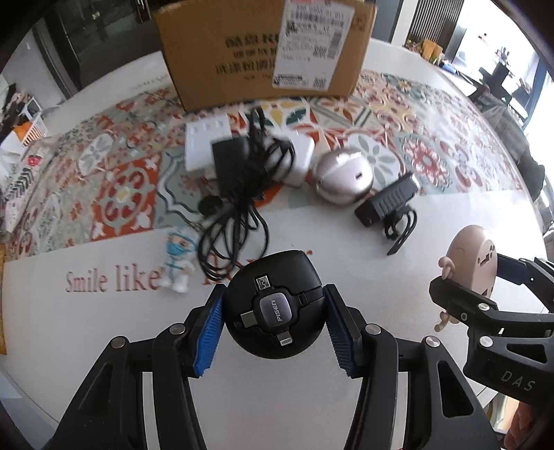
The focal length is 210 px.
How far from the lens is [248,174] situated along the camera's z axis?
0.120m

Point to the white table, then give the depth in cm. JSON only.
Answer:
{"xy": [346, 242], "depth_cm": 17.6}

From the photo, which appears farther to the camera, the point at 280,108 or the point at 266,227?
the point at 280,108

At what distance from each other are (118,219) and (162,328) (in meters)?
0.124

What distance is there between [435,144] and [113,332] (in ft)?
1.520

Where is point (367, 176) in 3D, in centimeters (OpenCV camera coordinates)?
(8.1, -5.2, 17.0)

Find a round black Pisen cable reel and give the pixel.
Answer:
(275, 305)

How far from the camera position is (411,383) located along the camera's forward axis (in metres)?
0.054

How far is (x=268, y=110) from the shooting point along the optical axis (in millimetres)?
235

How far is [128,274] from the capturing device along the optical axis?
16.4 centimetres

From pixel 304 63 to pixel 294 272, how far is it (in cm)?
24.3

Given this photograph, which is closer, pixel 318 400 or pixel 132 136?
pixel 318 400

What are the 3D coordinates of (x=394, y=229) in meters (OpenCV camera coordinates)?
(0.107, -0.005, 0.168)

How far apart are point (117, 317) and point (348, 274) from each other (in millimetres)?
215

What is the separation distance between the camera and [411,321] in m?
0.152

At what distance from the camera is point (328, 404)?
0.130 meters

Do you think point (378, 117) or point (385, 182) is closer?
point (385, 182)

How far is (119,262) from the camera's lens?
168mm

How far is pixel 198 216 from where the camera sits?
184 millimetres
